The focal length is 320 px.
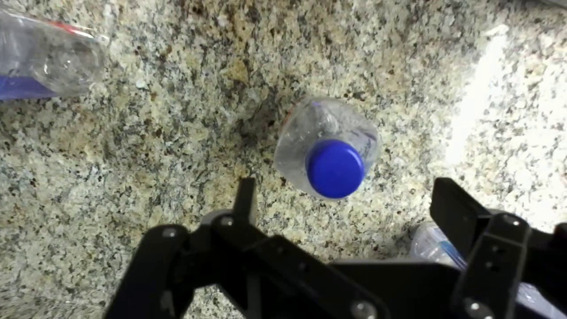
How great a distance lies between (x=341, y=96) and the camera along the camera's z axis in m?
0.336

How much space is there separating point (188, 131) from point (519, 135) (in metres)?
0.349

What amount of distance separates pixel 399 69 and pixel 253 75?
0.148 m

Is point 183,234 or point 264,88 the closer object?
point 183,234

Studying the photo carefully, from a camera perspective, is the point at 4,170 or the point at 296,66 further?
the point at 4,170

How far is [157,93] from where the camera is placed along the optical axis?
33.8cm

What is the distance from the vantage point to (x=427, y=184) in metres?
0.356

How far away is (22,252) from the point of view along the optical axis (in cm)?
38.3

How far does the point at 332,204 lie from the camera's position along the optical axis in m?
0.363

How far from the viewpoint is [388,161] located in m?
0.351

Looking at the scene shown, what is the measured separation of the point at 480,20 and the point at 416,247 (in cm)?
23.9

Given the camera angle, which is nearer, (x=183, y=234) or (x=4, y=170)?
(x=183, y=234)

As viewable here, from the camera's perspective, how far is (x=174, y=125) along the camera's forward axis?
345 mm

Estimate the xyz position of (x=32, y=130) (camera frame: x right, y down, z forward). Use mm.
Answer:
(-272, -32, 349)

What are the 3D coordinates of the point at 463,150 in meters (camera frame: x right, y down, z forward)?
(0.190, -0.011, 0.347)

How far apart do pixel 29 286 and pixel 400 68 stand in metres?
0.496

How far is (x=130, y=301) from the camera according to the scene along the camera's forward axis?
8.0 centimetres

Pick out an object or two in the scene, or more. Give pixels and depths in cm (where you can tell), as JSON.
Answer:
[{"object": "blue cap", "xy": [335, 169], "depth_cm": 16.7}, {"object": "clear bottle", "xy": [436, 245]}, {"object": "speckled stone counter", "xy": [186, 133], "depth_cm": 34.7}]
